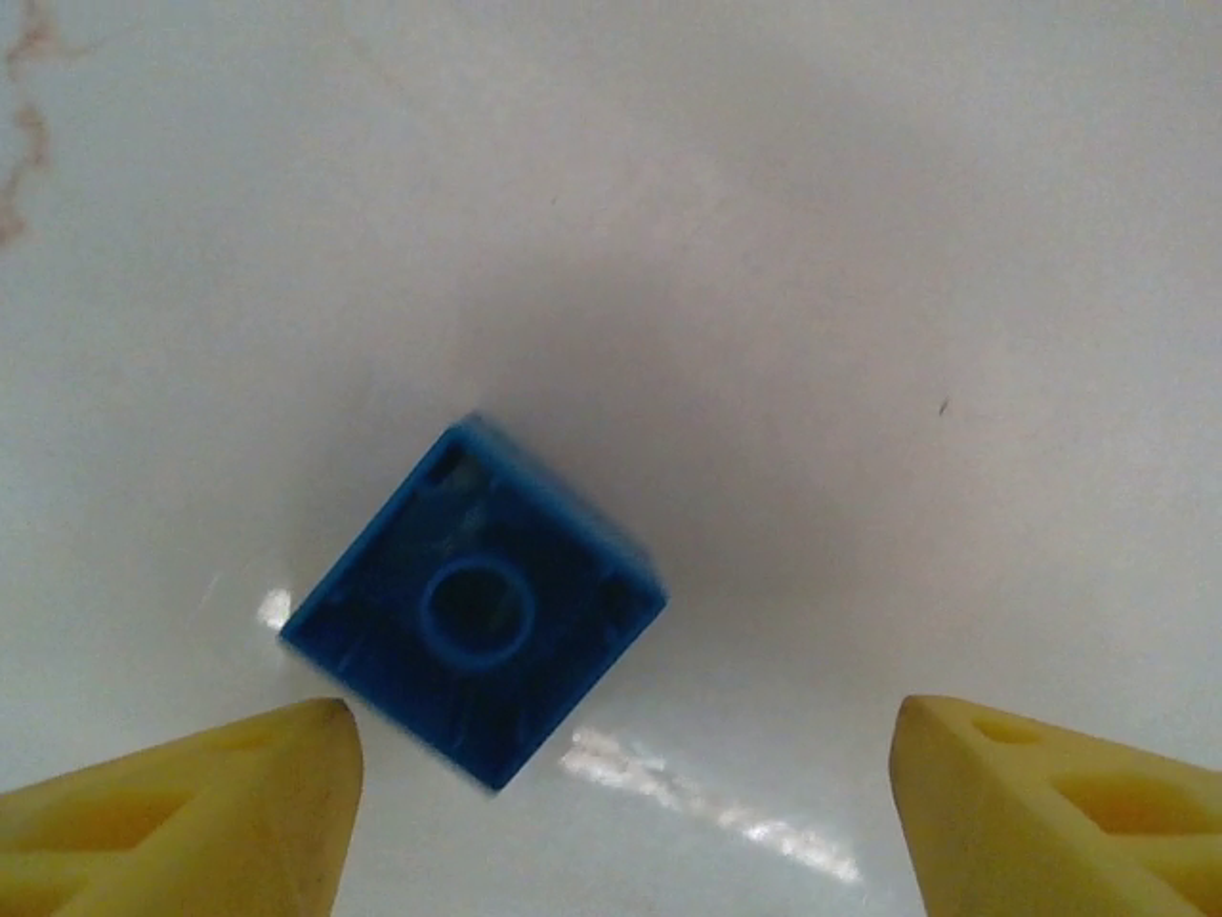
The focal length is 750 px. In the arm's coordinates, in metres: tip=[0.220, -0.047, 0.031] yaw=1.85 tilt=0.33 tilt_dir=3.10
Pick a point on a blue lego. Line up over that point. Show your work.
Blue lego: at (474, 608)
Where the gripper would land: (610, 676)
Offset right in the image ~ -0.018 m
Offset up in the image ~ 0.019 m
Image right, in the arm's axes = (cos(yaw), sin(yaw)) = (cos(1.85), sin(1.85)) = (-0.276, 0.961)
Image up, in the arm's axes = (-sin(yaw), cos(yaw)) = (-0.961, -0.276)
Move = offset right * image right + offset up * image up = -0.018 * (-0.276, 0.961) + 0.019 * (-0.961, -0.276) = (-0.013, -0.023) m
Target = tip + move = (0.220, -0.047) + (-0.013, -0.023) = (0.207, -0.070) m
Distance to move = sqrt((-0.013)**2 + (-0.023)**2) = 0.026 m
Already lined up (within 0.02 m)? 0.026 >= 0.02, so no
